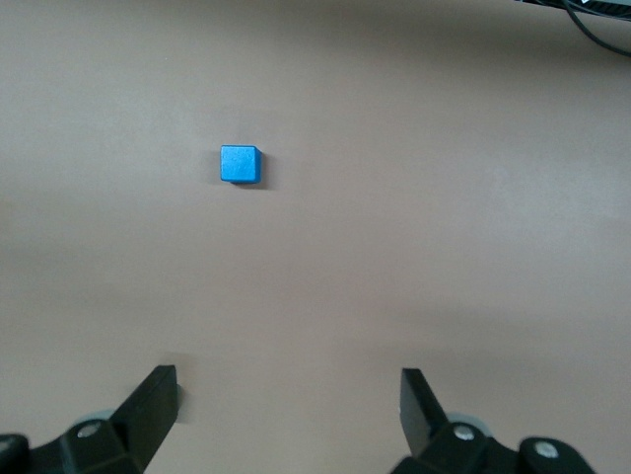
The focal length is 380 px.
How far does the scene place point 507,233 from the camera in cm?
58.8

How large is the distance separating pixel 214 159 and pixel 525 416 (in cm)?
64.3

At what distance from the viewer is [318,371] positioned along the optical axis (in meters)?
0.612

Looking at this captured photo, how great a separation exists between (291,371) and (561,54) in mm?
636

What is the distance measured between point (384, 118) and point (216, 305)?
15.31 inches

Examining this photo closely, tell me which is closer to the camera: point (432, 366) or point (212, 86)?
point (212, 86)

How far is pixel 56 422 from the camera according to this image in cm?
62.4

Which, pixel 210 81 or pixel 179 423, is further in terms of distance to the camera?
pixel 179 423

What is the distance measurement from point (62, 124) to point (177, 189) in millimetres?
202

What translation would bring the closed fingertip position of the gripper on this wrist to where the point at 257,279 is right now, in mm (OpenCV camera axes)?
(-84, 5, 435)

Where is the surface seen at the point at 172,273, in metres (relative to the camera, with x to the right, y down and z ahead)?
(-0.230, 0.054, 0.600)

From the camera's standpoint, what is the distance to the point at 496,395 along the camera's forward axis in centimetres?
61.2

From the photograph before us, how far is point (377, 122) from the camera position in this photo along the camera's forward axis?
57.5 centimetres

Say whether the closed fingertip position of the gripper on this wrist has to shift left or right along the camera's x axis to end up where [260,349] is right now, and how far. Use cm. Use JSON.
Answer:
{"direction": "left", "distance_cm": 8.1}

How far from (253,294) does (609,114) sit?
60.8 cm

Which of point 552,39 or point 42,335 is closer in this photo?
point 552,39

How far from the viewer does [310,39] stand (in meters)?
0.565

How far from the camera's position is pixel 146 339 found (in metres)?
0.610

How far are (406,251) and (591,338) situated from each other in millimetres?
328

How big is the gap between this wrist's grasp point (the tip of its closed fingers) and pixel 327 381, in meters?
0.482

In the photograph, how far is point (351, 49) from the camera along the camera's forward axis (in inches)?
22.25

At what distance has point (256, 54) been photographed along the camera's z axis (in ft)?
1.861

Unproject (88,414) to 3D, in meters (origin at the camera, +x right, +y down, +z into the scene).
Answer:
(-0.379, 0.289, 0.622)

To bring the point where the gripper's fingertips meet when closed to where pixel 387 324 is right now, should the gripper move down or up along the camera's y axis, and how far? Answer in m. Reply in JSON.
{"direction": "down", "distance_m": 0.076}

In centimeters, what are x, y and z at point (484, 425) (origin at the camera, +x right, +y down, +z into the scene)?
(26.6, 29.8, 60.5)
